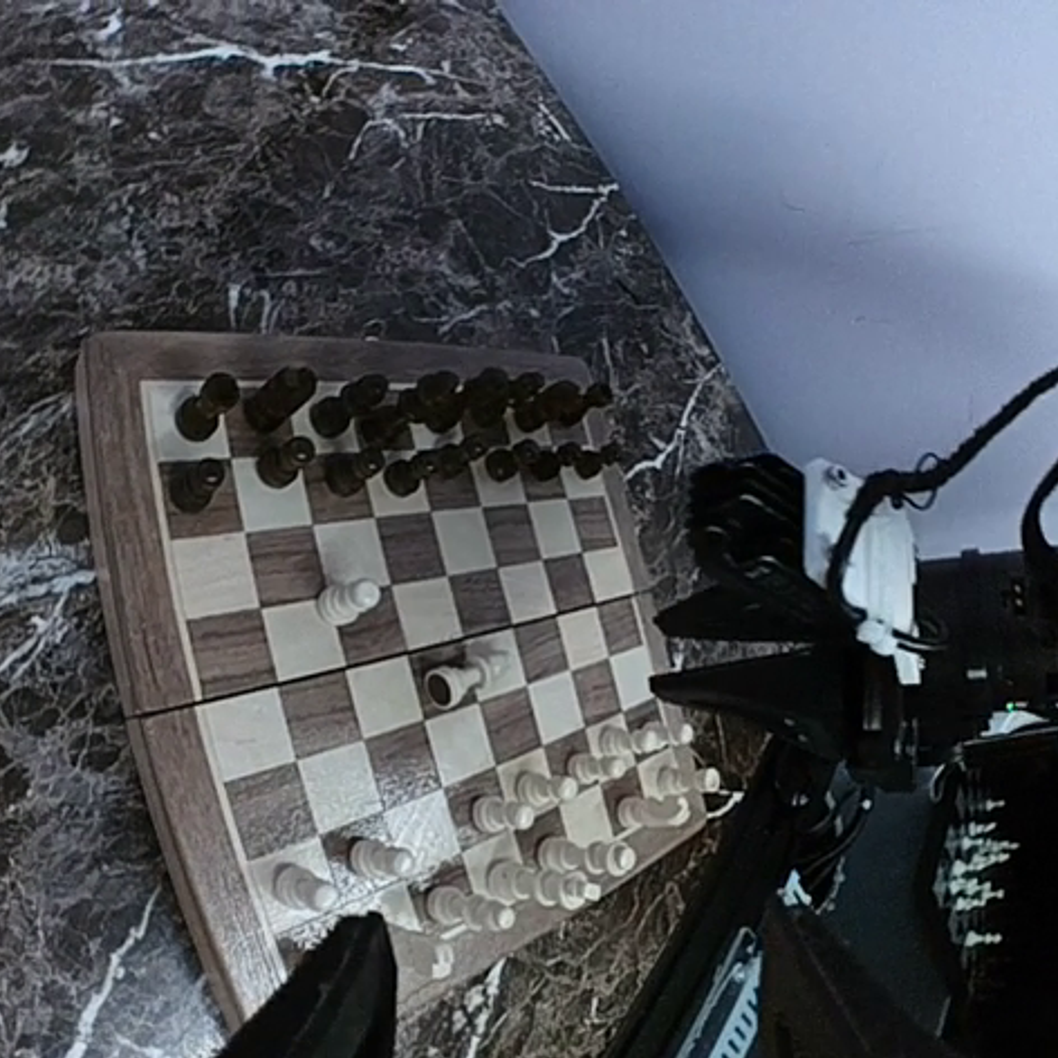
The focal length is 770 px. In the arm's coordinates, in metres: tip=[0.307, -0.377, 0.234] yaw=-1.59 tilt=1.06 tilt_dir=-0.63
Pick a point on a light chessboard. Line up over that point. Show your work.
Light chessboard: at (292, 740)
Going straight down, the gripper lands at: (144, 854)
Gap right in the image ≈ 0.047 m
Gap up in the image ≈ 0.048 m
Image right, in the arm's axes = (cos(yaw), sin(yaw)) = (cos(-1.59), sin(-1.59)) = (-0.019, -1.000)
Image up, in the arm's axes = (-sin(yaw), cos(yaw)) = (1.000, -0.019)
Move = gap right × image right + gap up × image up = 0.047 × (-0.019, -1.000) + 0.048 × (1.000, -0.019) = (0.047, -0.048) m
Target = tip + move = (0.307, -0.377) + (0.047, -0.048) = (0.354, -0.425) m
Distance to move = √(0.047² + (-0.048)²) = 0.067 m
Already lined up (within 0.02 m)? 0.067 ≥ 0.02, so no
